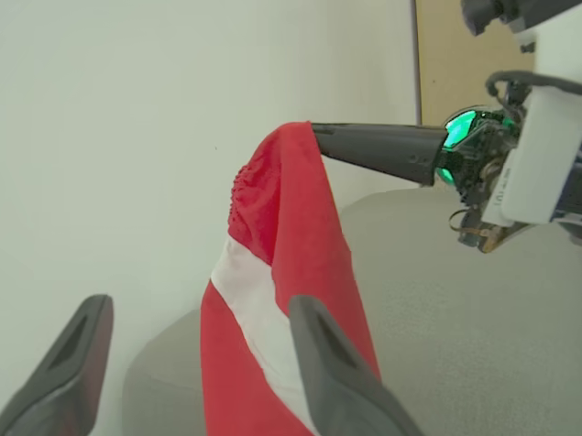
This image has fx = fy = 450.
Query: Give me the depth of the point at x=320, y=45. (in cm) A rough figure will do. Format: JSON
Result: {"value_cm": 113}
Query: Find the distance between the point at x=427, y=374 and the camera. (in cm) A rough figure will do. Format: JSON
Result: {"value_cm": 49}
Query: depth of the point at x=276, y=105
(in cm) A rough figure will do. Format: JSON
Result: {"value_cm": 97}
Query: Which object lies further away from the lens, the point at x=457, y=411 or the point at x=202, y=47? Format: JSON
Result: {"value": "point at x=202, y=47"}
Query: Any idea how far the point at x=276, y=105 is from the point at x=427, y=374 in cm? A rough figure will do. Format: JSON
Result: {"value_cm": 65}
